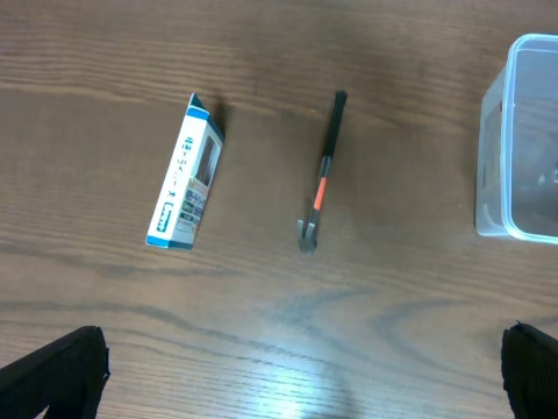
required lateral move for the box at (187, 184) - left
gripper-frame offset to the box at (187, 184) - 11.8 cm left, then 6.0 cm down, then 25.3 cm forward
